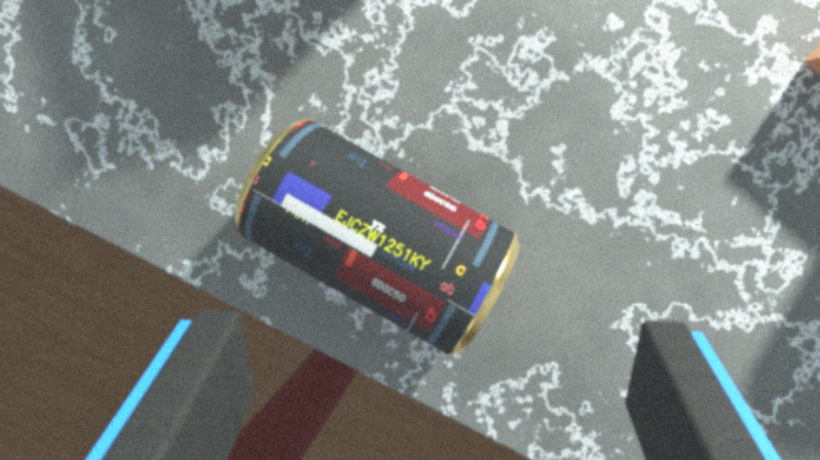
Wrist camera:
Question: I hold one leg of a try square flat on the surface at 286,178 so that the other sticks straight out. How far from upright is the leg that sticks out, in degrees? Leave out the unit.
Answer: 19

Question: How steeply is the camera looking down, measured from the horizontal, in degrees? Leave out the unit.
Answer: 75

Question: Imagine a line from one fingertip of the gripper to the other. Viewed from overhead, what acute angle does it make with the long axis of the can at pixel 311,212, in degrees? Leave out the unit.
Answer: 27

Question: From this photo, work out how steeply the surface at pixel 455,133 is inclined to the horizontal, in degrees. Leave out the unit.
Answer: 0

